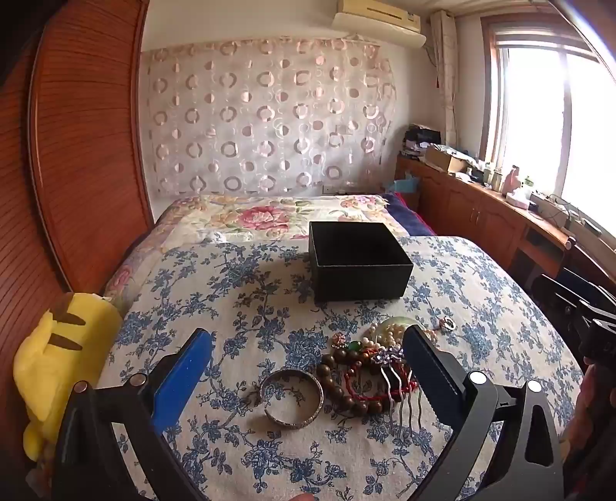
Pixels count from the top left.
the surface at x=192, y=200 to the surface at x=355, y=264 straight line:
1249mm
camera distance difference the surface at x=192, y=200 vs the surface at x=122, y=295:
721mm
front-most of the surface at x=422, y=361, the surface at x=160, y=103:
the surface at x=422, y=361
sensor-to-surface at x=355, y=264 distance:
379mm
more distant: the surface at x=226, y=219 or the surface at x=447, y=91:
the surface at x=447, y=91
